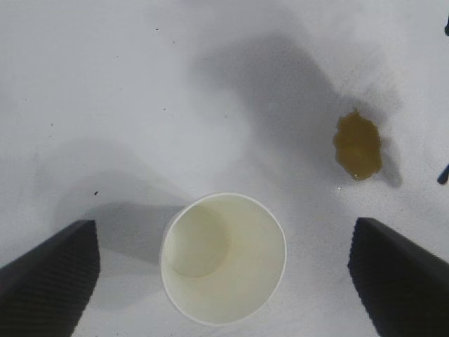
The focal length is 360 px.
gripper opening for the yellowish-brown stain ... 0.038 meters
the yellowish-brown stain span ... 0.055 meters
